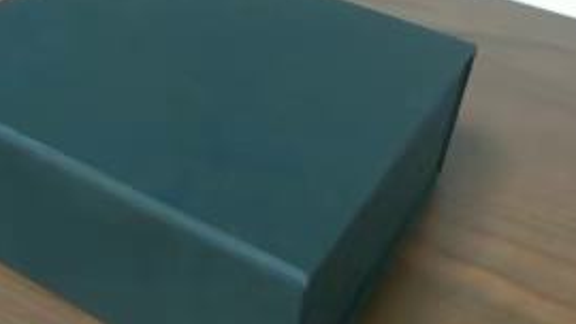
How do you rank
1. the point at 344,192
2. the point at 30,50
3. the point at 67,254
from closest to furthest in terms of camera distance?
the point at 344,192 < the point at 67,254 < the point at 30,50

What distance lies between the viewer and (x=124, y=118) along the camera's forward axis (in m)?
0.261

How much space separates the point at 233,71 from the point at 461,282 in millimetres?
145

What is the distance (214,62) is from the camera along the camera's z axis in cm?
29.5

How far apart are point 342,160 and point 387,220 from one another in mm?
47

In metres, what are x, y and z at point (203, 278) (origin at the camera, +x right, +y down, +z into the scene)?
(-0.028, 0.038, 0.230)

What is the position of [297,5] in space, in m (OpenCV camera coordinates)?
(0.005, -0.077, 0.342)

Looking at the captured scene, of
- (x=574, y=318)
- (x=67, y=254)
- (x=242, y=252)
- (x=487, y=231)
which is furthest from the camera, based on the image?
(x=487, y=231)

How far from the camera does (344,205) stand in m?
0.233

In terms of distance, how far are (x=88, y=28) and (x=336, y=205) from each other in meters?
0.149

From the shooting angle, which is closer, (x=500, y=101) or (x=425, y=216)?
(x=425, y=216)

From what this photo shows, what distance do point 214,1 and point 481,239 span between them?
179 mm

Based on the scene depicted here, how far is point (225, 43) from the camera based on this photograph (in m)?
0.309

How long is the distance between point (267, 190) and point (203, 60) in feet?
0.281

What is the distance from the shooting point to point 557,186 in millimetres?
390

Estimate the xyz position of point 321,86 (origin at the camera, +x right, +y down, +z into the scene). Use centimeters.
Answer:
(1.4, -3.2, 28.9)

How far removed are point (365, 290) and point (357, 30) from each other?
0.121 metres

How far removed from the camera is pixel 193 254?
0.741ft

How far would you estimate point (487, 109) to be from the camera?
44.6 cm

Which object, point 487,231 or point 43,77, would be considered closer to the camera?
point 43,77

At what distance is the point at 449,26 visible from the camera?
53.7 centimetres

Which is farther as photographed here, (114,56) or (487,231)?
(487,231)

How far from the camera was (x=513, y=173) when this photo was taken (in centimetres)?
39.5
